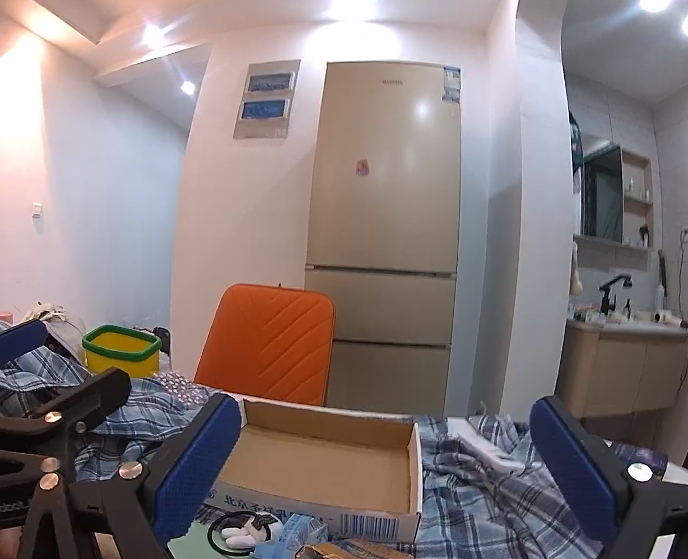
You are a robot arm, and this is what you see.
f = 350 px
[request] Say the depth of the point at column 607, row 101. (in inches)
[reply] It's roughly 58 in from the lens.
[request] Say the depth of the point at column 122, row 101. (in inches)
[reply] It's roughly 93 in from the lens.
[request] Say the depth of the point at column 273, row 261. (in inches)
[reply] It's roughly 69 in from the lens.
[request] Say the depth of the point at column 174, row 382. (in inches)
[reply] It's roughly 20 in from the lens.
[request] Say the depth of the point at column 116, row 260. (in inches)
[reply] It's roughly 107 in from the lens.
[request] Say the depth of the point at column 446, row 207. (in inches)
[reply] It's roughly 45 in from the lens.
